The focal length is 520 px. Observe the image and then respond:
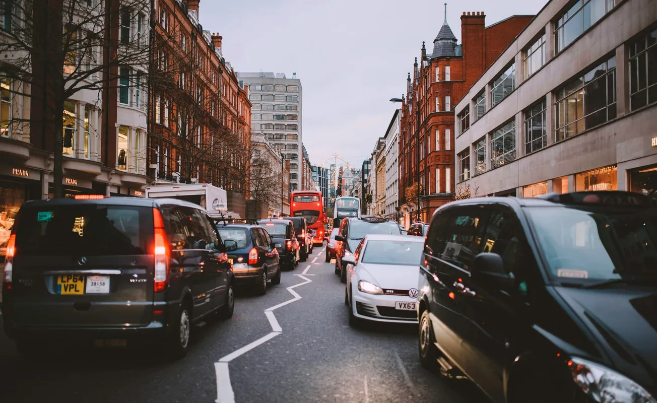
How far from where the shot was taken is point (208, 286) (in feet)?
23.9

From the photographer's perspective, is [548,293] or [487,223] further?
[487,223]

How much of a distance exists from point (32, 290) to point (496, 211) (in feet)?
15.7

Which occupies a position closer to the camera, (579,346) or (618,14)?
(579,346)

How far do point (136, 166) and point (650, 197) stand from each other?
29.9m

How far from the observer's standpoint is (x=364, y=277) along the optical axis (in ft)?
26.4

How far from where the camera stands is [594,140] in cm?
1952

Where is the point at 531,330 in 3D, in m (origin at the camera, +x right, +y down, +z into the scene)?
(1.19, 0.76, 3.06)

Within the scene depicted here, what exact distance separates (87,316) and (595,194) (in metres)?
4.93

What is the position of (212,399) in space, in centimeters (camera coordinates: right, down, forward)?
(-103, 176, 462)

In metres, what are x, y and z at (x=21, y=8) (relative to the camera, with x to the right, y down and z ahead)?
(-7.12, -4.48, 12.06)

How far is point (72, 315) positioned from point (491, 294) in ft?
13.9

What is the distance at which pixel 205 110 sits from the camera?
3403cm

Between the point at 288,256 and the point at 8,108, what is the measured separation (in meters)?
11.6

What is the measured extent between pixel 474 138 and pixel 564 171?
666 inches

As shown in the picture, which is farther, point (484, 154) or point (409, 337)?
point (484, 154)

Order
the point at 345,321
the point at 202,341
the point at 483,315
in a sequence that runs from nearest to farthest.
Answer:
1. the point at 483,315
2. the point at 202,341
3. the point at 345,321

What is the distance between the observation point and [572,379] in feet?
8.41

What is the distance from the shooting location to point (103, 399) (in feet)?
14.9

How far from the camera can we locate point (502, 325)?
3455mm

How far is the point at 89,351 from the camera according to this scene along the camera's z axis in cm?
633

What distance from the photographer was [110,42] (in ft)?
45.9

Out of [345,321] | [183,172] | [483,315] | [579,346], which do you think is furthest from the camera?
[183,172]
